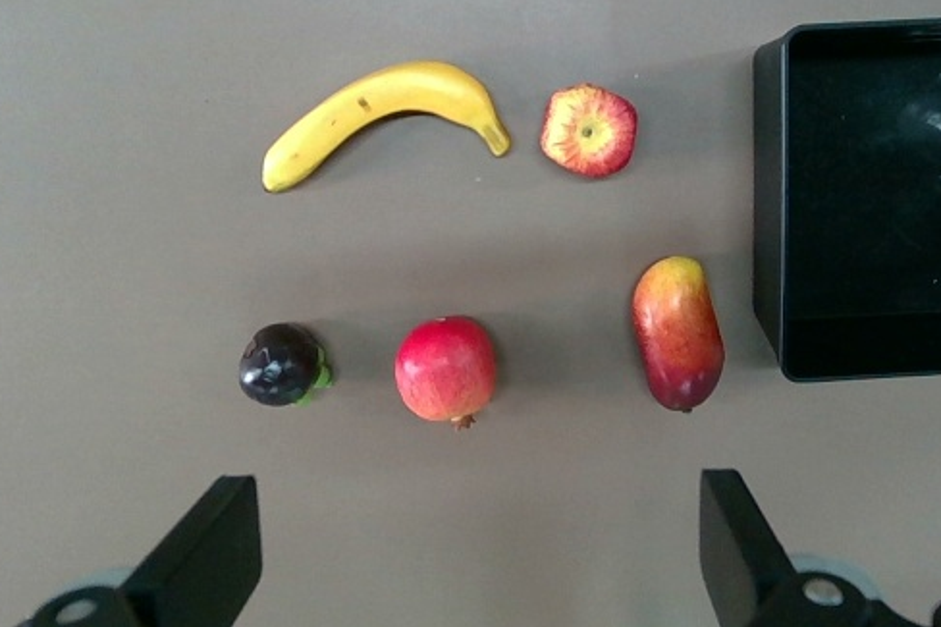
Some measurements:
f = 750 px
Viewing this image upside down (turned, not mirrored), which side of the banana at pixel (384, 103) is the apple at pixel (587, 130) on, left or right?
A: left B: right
A: left
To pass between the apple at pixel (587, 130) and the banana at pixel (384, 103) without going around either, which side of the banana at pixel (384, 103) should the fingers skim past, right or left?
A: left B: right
B: right
